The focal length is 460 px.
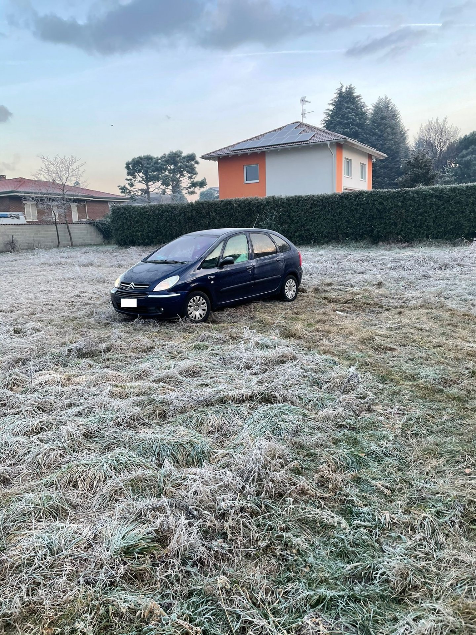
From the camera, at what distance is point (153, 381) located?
15.5 ft

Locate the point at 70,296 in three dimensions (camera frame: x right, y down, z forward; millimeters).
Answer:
(-3620, -447, 9906)

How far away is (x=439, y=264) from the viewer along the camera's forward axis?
41.1 ft

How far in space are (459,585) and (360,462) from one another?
3.52ft

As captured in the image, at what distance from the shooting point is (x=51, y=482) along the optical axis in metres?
3.02

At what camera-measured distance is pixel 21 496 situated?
2889mm

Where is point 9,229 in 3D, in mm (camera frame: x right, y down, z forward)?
(-11896, -4561, 23812)

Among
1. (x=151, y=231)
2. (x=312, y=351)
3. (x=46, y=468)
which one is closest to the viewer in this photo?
(x=46, y=468)

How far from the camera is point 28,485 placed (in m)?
3.00

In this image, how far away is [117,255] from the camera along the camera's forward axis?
2014 cm

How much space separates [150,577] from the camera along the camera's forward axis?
2252mm

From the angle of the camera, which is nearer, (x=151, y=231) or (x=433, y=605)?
(x=433, y=605)

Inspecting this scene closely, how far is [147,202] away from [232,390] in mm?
47443

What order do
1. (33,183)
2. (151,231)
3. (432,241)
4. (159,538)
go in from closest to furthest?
1. (159,538)
2. (432,241)
3. (151,231)
4. (33,183)

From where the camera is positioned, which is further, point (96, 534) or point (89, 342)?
point (89, 342)

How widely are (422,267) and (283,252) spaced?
541 cm

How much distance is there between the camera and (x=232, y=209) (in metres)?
20.8

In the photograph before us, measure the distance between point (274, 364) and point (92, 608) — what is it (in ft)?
10.9

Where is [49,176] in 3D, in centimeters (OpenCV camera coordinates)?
(-1222, -914, 2964)

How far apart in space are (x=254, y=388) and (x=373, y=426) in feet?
3.81

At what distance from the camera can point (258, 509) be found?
2.69 metres

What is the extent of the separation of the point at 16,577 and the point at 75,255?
20.0m

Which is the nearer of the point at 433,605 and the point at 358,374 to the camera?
the point at 433,605
